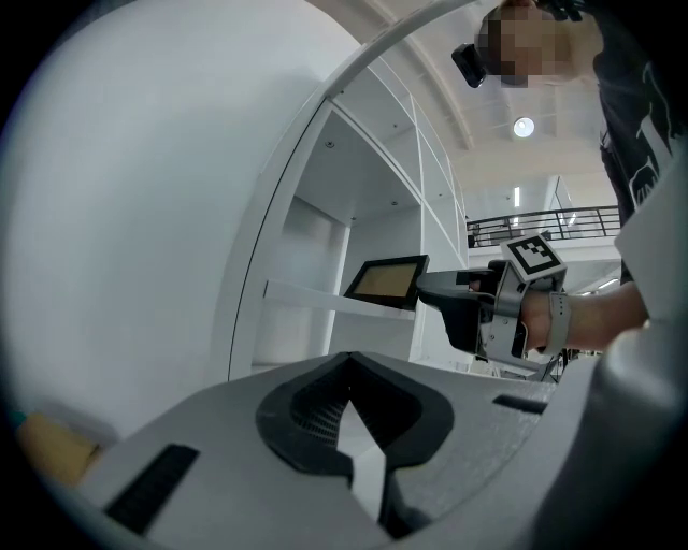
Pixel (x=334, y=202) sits 37.7cm from the camera.
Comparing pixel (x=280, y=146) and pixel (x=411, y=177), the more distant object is pixel (x=411, y=177).
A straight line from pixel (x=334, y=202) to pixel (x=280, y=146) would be 26.7cm long.
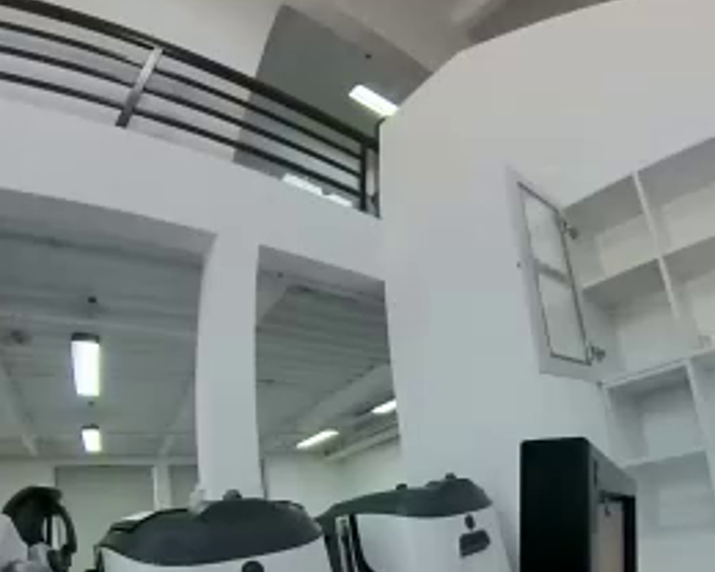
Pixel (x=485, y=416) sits 175.3cm from the camera.
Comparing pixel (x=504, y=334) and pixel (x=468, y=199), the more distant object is pixel (x=468, y=199).
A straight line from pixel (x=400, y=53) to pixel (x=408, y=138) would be 79.6cm long.
